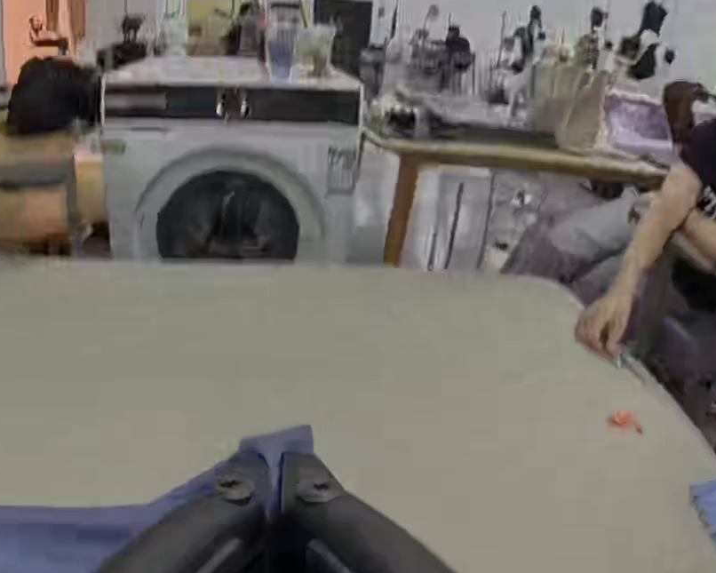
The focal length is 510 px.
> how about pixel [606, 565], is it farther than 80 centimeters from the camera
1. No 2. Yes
1
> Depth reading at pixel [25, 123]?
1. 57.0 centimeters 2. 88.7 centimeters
2
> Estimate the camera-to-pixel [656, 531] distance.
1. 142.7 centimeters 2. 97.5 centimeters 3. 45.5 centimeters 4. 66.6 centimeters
3
